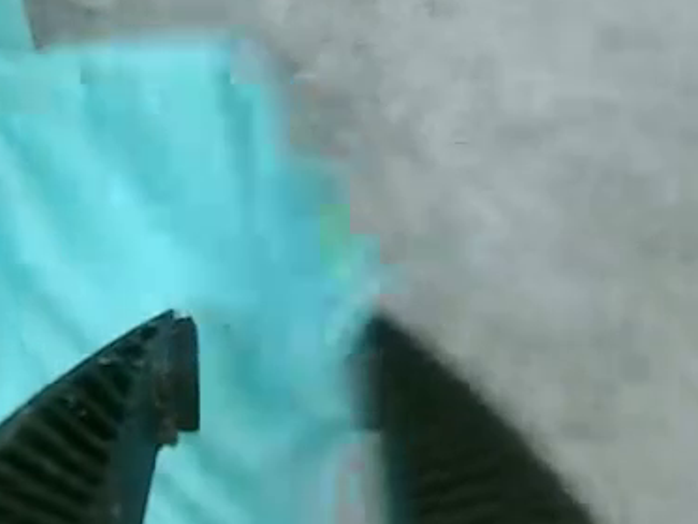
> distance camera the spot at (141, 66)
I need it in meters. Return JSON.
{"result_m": 0.144}
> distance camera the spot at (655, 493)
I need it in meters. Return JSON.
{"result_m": 0.204}
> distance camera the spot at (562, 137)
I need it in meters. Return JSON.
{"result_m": 0.174}
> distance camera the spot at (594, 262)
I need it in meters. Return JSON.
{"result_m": 0.183}
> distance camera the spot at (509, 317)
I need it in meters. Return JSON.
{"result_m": 0.181}
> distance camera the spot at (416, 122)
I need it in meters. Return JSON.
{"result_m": 0.166}
